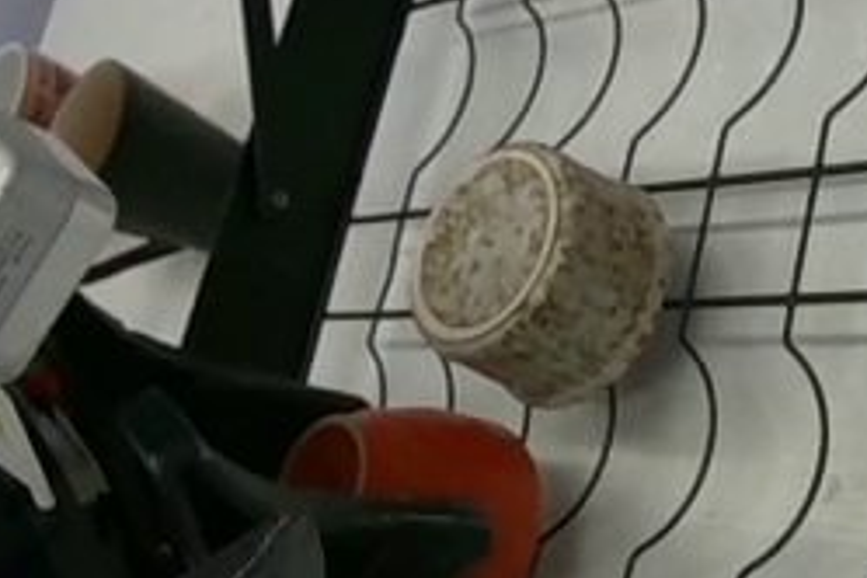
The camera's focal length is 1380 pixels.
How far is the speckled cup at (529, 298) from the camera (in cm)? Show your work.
Real span: about 6.4 cm
Opposite edges: (491, 380), (591, 170)
Apparent span = sqrt((591 - 491)^2 + (380 - 170)^2) = 233 px
Distance from the camera = focal length * real span / apparent span = 1380 * 6.4 / 233 = 37.9 cm
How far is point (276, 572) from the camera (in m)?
0.125
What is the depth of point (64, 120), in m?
0.574
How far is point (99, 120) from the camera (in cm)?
54.8
